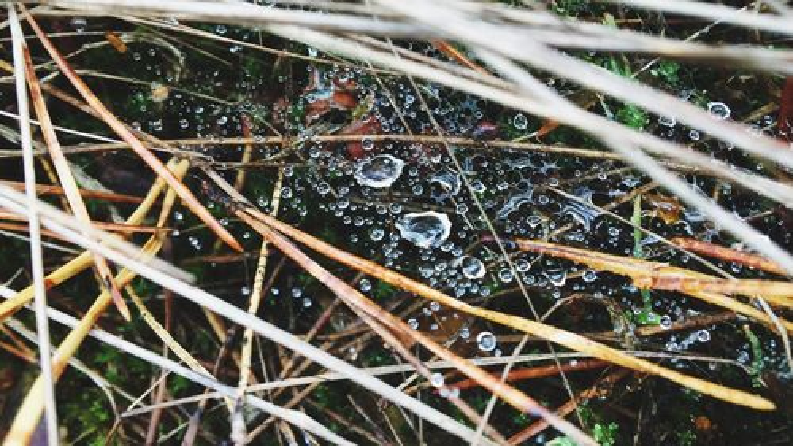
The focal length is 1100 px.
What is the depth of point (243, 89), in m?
0.116
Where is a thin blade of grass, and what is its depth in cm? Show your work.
Location: (517, 322)
Edge pixels: (246, 208), (770, 408)
Apparent span = √((770 − 246)² + (408 − 208)²) = 561 px
Physical span ≈ 4.9 cm
Distance from the camera = focal length × physical span ÷ apparent span = 1100 × 4.9 ÷ 561 = 9.6 cm
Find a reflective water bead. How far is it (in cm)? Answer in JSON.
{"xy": [425, 229], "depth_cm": 10.8}
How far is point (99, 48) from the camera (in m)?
0.115
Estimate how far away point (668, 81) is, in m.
0.112
